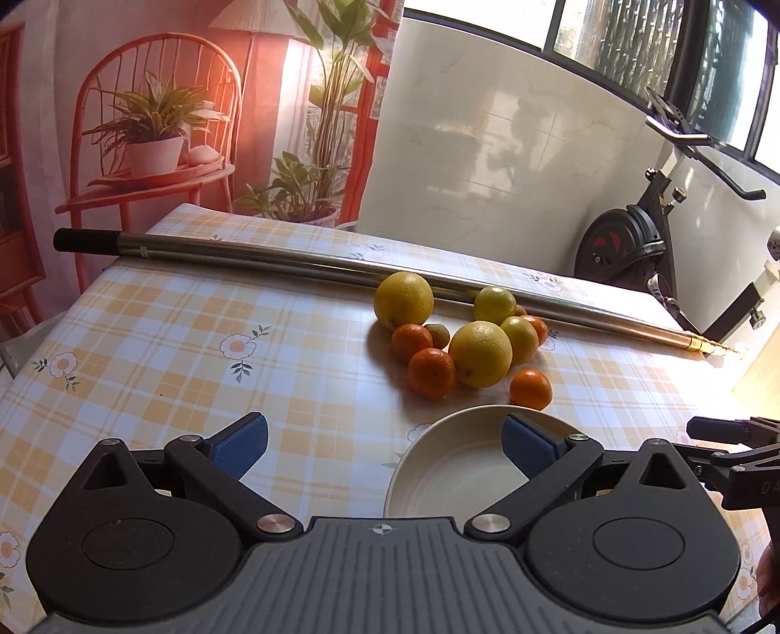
[INFO] the tangerine seen at 432,368 width (millimeters): 38
[INFO] distance between the large yellow fruit seen at 480,348 and the tangerine seen at 432,368 (millimeters): 44
[INFO] the large yellow fruit seen at 480,348/the long steel pipe farther from lens: long steel pipe
